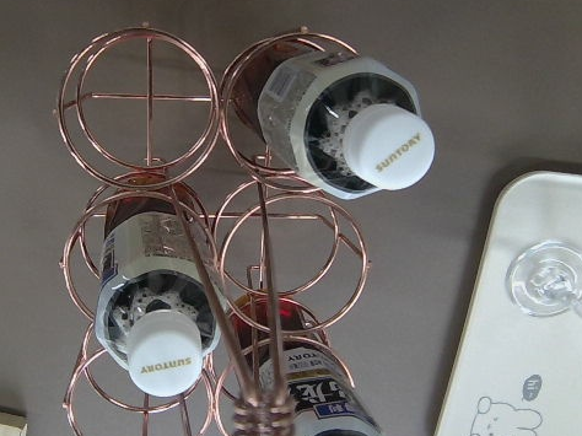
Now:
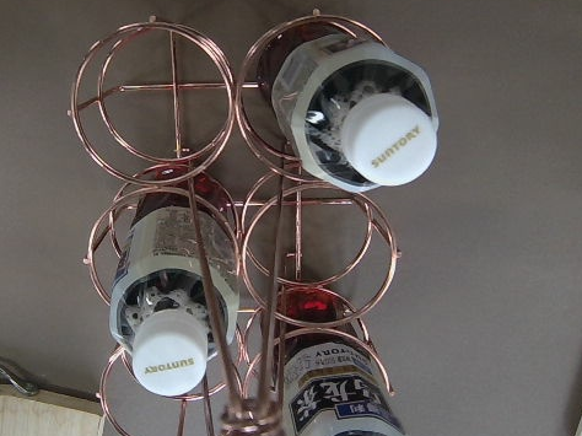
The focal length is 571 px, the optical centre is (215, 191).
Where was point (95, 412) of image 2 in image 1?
[17, 425]
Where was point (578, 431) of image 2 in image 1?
[436, 432]
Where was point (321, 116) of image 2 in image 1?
moved
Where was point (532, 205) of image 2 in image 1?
[388, 244]
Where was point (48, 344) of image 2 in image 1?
out of view
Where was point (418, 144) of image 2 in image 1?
moved
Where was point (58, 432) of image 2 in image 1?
out of view
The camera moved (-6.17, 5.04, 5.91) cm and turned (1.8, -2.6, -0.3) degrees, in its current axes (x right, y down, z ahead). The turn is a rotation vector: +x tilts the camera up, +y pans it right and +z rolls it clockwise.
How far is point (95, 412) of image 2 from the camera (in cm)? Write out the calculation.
Match in image 1: (17, 425)
Lens distortion: small
With the camera's turn undone = (17, 425) rotated by (-1.8, 2.6, 0.3) degrees = (42, 442)
Parallax in x = 42 - 95 = -53 px
Pixels from centre = 42 - 215 = -173 px
Depth = (focal length * move right - pixels from centre * move ahead) / parallax = (571 * (-6.17) - (-173) * 5.91) / (-53) = (-3523.07 - (-1022.43)) / (-53) = -2500.64 / (-53) = 47.2 cm
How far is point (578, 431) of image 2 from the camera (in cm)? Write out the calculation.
Match in image 1: (436, 432)
Lens distortion: small
With the camera's turn undone = (436, 432) rotated by (-1.8, 2.6, 0.3) degrees = (468, 460)
Parallax in x = 468 - 578 = -110 px
Pixels from centre = 468 - 215 = 253 px
Depth = (focal length * move right - pixels from centre * move ahead) / parallax = (571 * (-6.17) - 253 * 5.91) / (-110) = (-3523.07 - 1495.23) / (-110) = -5018.3 / (-110) = 45.6 cm
